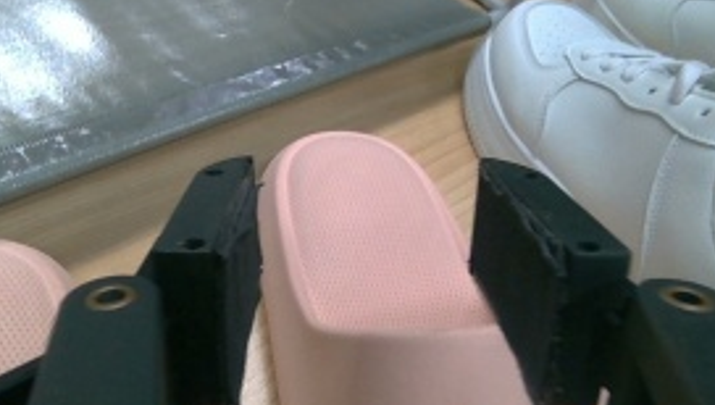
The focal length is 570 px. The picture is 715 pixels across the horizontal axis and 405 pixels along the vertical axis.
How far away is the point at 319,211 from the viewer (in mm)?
240

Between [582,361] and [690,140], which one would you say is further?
[690,140]

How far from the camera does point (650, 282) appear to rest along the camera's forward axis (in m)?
0.078

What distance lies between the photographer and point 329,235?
0.234m

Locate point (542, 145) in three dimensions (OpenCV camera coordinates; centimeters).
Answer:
(9.3, -2.9, 29.5)

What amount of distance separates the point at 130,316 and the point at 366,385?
0.110m

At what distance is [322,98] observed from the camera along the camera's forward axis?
0.336 m

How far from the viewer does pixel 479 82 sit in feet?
1.132

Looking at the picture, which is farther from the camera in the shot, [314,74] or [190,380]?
[314,74]

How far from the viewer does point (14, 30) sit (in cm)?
30.4

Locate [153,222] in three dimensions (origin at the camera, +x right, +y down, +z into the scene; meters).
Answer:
(-0.091, 0.009, 0.250)

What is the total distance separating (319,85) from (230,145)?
0.249 feet

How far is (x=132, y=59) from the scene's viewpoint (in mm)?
313

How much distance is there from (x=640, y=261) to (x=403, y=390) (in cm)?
13.8

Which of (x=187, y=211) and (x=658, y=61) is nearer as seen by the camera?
(x=187, y=211)

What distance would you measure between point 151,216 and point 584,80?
0.220 metres

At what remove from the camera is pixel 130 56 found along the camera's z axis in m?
0.313

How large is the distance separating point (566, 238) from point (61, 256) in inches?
8.25

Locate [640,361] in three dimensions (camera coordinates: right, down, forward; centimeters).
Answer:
(3.4, 1.9, 7.0)

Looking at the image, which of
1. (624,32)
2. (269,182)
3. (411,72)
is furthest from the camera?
(624,32)

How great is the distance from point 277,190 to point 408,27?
0.215 meters

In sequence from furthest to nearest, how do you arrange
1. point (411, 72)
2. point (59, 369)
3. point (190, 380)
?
point (411, 72)
point (190, 380)
point (59, 369)

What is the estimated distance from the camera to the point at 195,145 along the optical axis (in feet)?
0.938
